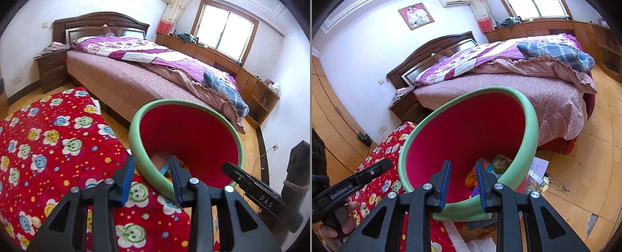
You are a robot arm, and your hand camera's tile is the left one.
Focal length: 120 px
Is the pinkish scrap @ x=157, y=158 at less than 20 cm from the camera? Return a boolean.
False
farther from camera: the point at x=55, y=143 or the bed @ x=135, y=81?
The bed @ x=135, y=81
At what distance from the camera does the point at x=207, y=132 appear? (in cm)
30.4 cm
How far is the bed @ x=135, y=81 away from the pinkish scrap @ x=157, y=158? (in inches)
18.5 in
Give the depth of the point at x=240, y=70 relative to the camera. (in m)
1.831 m
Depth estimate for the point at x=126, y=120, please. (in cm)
86.2 cm
